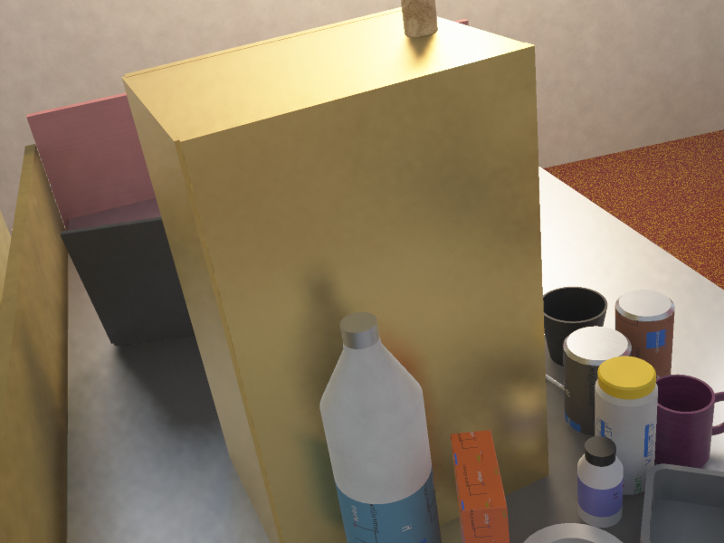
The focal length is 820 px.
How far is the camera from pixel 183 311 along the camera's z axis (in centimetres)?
122.7

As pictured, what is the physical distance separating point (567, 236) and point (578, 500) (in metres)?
0.616

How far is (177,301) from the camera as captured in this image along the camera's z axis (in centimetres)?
121.3

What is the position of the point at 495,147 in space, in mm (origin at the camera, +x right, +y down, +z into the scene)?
(114, -106, 701)

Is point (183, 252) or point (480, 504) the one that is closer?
point (480, 504)

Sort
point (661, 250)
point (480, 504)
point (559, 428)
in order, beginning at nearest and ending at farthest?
point (480, 504), point (559, 428), point (661, 250)

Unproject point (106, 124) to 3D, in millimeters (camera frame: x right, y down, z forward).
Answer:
(-520, -299, 1670)

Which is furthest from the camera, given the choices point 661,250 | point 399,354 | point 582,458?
point 661,250

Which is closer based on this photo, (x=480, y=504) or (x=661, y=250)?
(x=480, y=504)

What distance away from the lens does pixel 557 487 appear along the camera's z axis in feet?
2.926

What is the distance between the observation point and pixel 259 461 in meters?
0.741

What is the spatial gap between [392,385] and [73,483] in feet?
1.758

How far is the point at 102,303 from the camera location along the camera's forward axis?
1204 mm

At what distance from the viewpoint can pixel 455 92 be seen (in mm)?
663

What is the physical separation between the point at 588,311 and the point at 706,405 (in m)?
0.229

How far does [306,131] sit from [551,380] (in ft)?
1.849

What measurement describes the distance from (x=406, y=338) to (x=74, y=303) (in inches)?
33.33

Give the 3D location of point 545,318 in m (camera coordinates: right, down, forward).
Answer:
(0.233, 0.059, 1.042)

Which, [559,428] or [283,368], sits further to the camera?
[559,428]

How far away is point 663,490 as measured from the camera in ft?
2.777

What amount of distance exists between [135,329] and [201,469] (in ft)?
1.070

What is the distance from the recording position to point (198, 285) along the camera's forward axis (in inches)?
28.90

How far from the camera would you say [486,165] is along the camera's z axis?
704 millimetres
